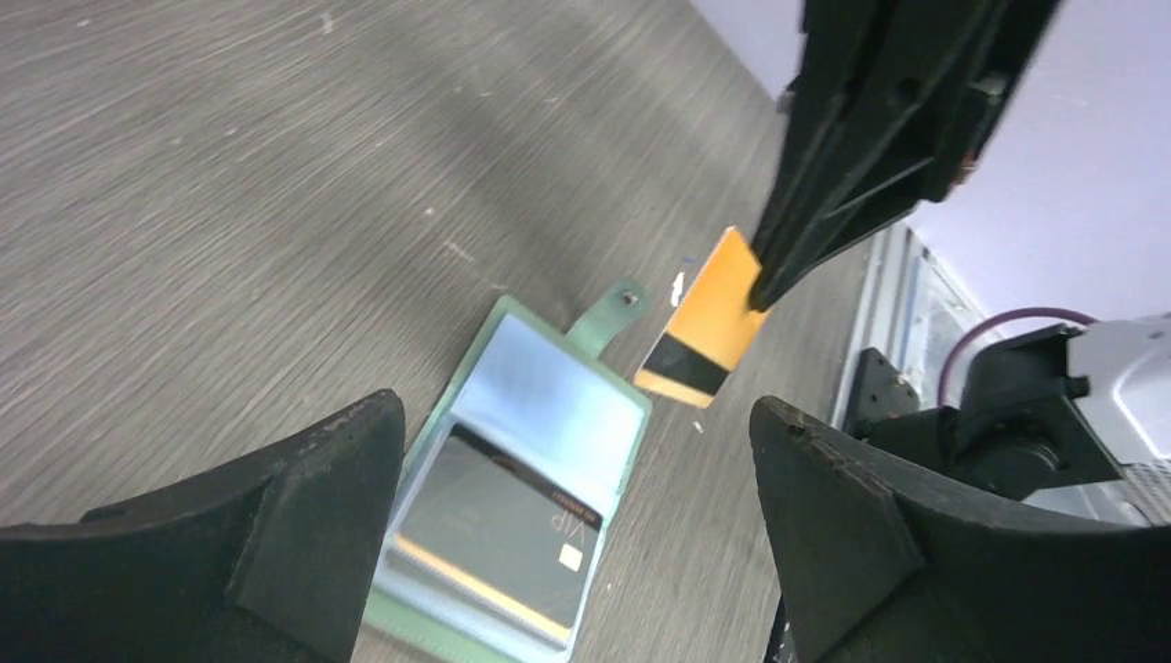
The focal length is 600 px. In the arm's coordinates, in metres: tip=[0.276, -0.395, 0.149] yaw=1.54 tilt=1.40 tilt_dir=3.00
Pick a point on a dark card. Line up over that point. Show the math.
Dark card: at (497, 532)
Where the gripper would land: (418, 496)
Gap right in the picture: about 0.035 m
Gap up in the picture: about -0.009 m
Picture right, in the arm's axes = (cos(yaw), sin(yaw)) = (cos(1.54), sin(1.54)) = (0.031, 1.000)
Picture up, in the arm's axes = (-sin(yaw), cos(yaw)) = (-1.000, 0.031)
Move = gap right * picture right + gap up * picture up = 0.035 * (0.031, 1.000) + (-0.009) * (-1.000, 0.031) = (0.010, 0.035) m
New position = tip + move = (0.276, -0.395) + (0.010, 0.035) = (0.286, -0.360) m
Distance to move = sqrt(0.010^2 + 0.035^2) = 0.036 m
Lined up before the move (within 0.02 m)? 0.036 >= 0.02, so no
